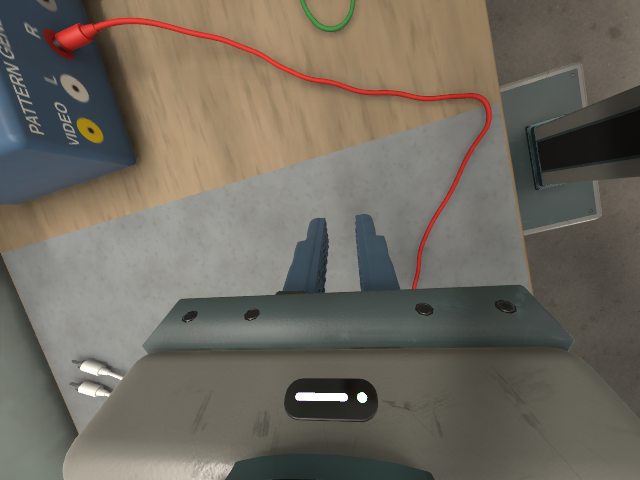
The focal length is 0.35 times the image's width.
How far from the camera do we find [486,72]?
20.9 cm

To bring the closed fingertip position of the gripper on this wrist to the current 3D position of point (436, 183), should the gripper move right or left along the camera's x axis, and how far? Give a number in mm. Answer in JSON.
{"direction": "right", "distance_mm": 95}

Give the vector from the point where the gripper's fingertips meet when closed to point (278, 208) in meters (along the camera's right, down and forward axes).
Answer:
(-0.057, -0.025, 0.087)

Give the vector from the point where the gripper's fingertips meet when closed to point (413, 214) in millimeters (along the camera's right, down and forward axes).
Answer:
(76, -18, 71)

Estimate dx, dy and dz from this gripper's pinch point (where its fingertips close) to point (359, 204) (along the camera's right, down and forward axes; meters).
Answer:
(0.025, -0.028, 0.076)

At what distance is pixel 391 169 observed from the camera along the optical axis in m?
0.231

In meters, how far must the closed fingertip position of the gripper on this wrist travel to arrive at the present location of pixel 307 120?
0.132

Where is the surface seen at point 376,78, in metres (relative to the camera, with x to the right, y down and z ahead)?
(0.052, -0.147, 0.220)

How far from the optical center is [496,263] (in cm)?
23.2

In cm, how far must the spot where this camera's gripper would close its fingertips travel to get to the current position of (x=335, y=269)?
9.7

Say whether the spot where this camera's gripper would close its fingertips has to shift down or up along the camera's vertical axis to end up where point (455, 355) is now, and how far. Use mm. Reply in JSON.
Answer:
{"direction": "down", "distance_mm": 33}

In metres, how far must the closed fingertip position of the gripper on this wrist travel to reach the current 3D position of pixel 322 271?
0.049

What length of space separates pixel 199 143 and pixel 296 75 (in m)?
0.118

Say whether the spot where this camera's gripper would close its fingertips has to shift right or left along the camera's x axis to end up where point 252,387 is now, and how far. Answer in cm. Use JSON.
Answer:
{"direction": "left", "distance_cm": 3.0}

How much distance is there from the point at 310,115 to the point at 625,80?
129.0 cm

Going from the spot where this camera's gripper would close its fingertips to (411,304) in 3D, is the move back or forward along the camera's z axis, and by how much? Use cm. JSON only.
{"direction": "back", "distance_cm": 9.4}

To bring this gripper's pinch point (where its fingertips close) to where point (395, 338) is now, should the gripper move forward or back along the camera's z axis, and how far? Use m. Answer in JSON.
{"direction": "back", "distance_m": 0.103}

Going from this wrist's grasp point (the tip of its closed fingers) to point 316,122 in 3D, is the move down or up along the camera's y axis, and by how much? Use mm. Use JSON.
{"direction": "up", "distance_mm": 106}

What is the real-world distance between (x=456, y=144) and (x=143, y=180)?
0.321 meters

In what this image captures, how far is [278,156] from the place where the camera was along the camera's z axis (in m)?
0.242
